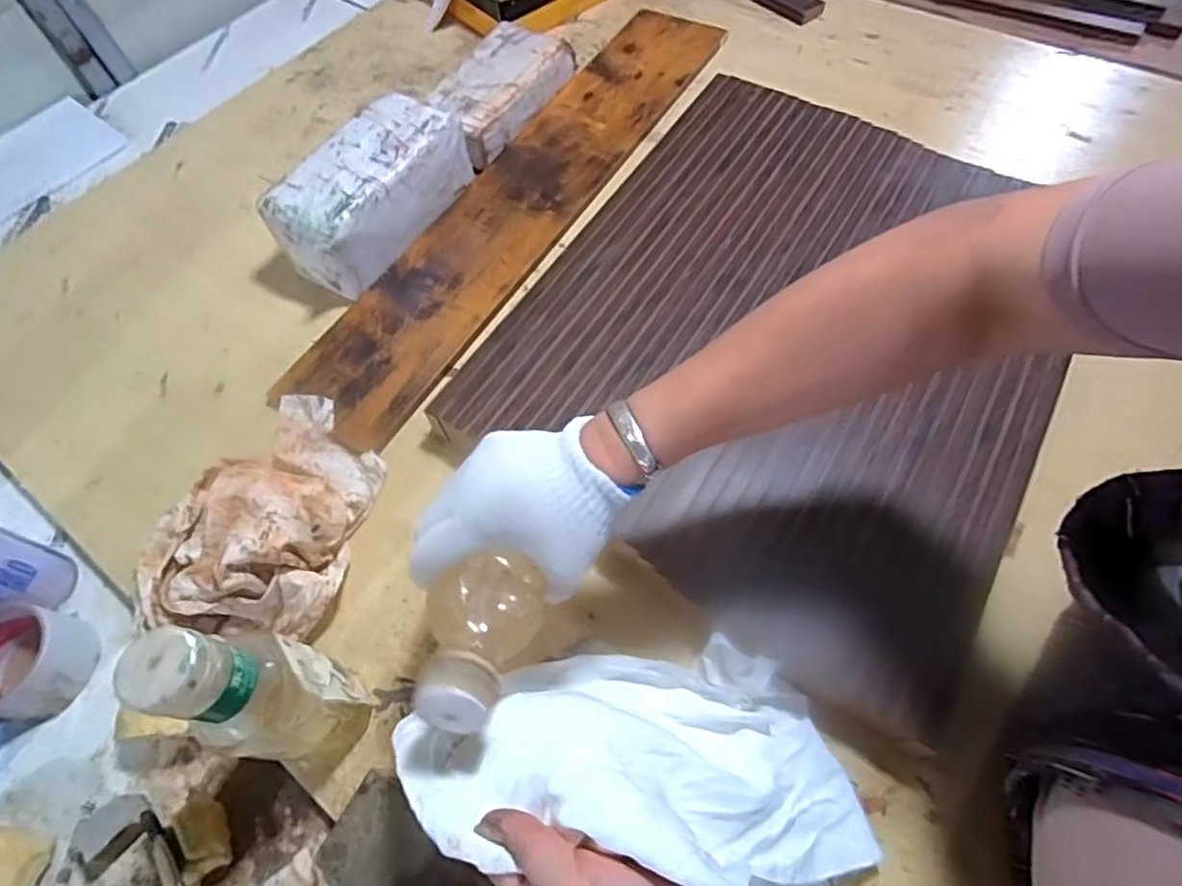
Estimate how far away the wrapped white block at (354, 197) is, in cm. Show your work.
Opposite edges: (292, 265), (454, 116)
True size ≈ 23.7 cm
Size in the image = √((454 - 292)² + (265 - 116)²) = 220 px
Focal length ≈ 630 px
Depth = focal length · true size / size in the image = 630 · 23.7 / 220 = 67.9 cm
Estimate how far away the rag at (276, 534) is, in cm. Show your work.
Opposite edges: (312, 395), (218, 632)
True size ≈ 21.0 cm
Size in the image = √((312 - 218)² + (632 - 395)²) = 255 px
Depth = focal length · true size / size in the image = 630 · 21.0 / 255 = 51.9 cm
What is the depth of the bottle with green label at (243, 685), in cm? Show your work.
Opposite edges: (112, 680), (374, 708)
True size ≈ 16.7 cm
Size in the image = √((374 - 112)² + (708 - 680)²) = 263 px
Depth = focal length · true size / size in the image = 630 · 16.7 / 263 = 40.0 cm
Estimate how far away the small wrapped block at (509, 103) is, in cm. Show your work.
Opposite edges: (569, 44), (467, 150)
True size ≈ 18.3 cm
Size in the image = √((569 - 467)² + (150 - 44)²) = 147 px
Depth = focal length · true size / size in the image = 630 · 18.3 / 147 = 78.4 cm
